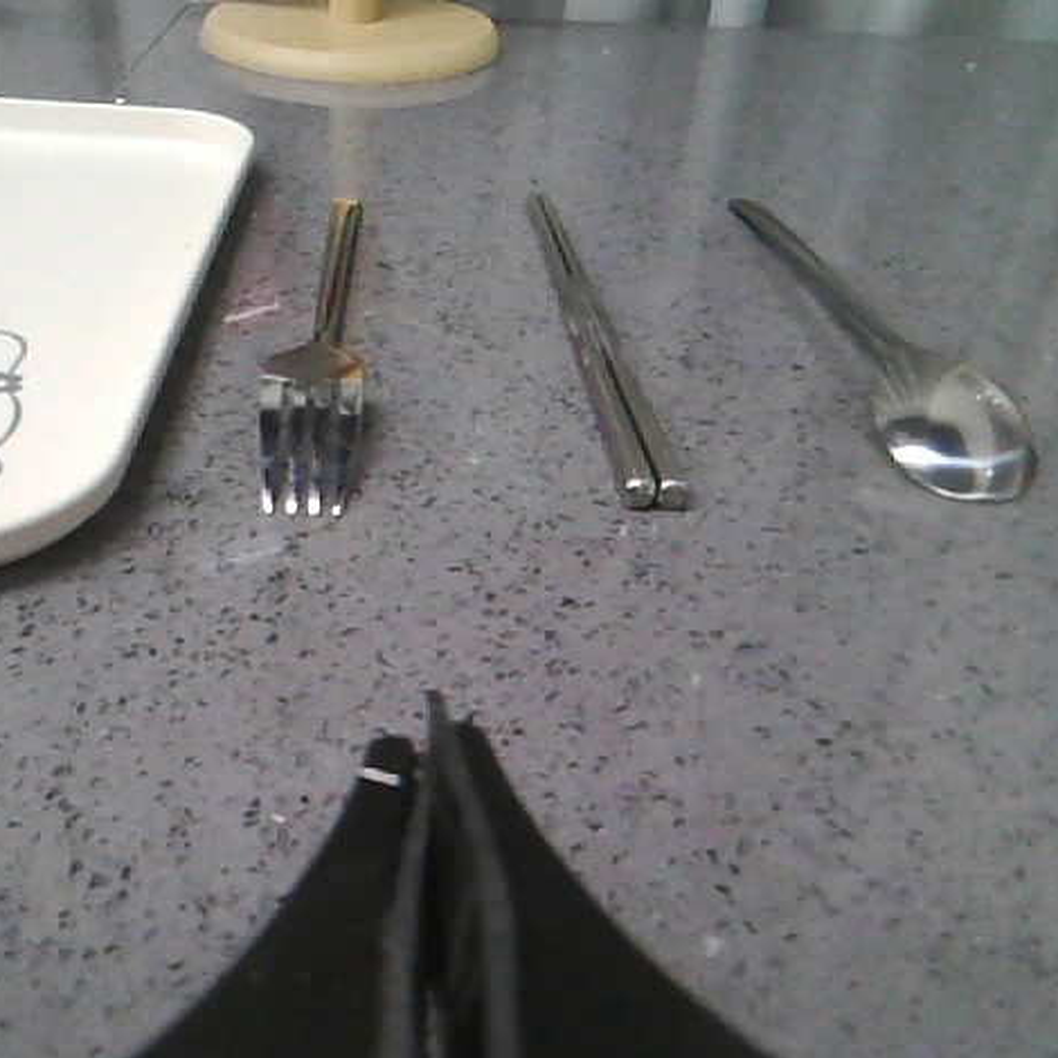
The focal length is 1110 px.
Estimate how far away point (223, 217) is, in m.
0.336
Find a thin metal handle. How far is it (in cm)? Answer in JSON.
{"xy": [345, 212], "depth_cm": 37.1}
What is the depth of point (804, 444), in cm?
26.5
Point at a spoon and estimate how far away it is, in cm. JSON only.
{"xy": [951, 428], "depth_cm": 26.2}
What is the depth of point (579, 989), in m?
0.070
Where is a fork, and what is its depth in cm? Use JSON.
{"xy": [311, 388], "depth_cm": 24.0}
